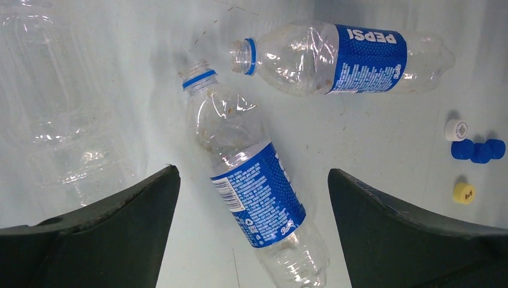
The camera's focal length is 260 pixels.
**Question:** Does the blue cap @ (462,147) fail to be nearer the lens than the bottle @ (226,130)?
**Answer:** yes

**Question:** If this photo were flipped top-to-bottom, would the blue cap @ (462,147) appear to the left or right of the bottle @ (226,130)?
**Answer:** right

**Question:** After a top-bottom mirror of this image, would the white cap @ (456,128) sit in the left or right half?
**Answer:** right

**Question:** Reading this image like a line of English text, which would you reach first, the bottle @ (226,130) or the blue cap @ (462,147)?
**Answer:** the bottle

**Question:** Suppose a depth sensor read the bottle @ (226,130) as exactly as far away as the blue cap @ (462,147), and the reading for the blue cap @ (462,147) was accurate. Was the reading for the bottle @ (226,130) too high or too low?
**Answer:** too high

